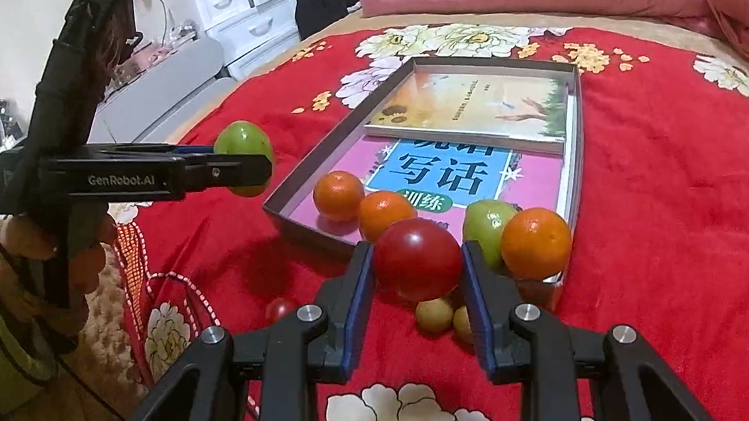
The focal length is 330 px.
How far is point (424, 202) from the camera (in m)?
0.255
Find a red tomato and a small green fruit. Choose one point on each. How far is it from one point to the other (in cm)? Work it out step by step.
Red tomato: at (416, 255), depth ≈ 10.1 cm
Small green fruit: at (487, 217), depth ≈ 18.6 cm
Gap in the image plane ≈ 4.0 cm
Depth gap = 18.6 − 10.1 = 8.5 cm
Straight-line distance = √(gap in the image plane² + depth gap²) = √(4.0² + 8.5²) = 9.4 cm
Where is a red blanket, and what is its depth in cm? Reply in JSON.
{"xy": [694, 138], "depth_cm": 23.2}
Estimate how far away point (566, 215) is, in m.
0.212
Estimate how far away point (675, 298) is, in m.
0.142
